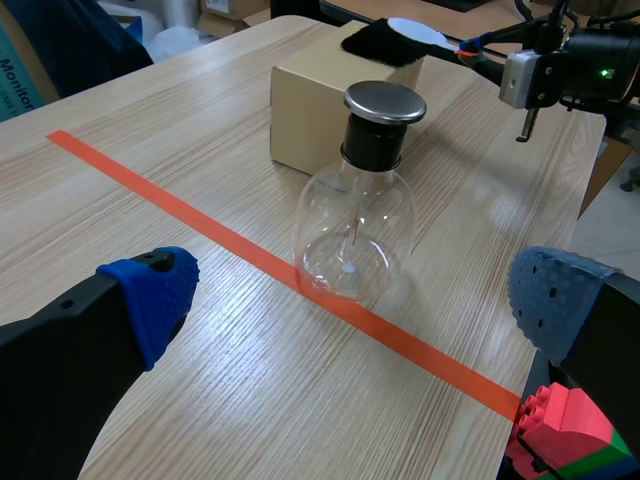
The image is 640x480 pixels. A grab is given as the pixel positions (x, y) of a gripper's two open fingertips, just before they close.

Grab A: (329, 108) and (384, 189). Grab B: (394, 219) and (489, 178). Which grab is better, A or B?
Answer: A

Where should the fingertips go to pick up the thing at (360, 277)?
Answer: [[330, 124], [418, 169]]

